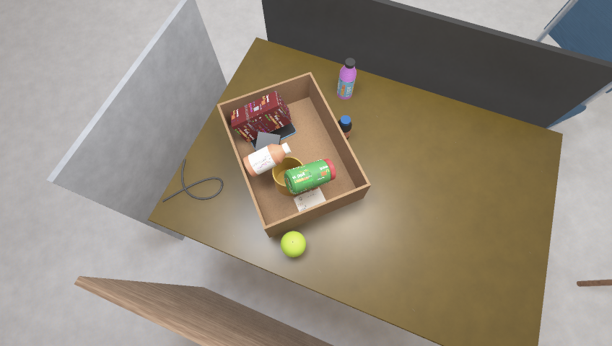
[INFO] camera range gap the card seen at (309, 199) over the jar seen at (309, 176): 13.1 cm
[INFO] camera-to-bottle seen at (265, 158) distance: 83.3 cm
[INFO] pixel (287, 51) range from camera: 114.4 cm
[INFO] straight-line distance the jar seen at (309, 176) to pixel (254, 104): 29.2 cm
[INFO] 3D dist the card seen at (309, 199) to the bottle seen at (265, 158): 19.3 cm
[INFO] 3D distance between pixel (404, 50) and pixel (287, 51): 41.1 cm
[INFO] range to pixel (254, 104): 92.6 cm
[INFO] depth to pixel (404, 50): 108.4 cm
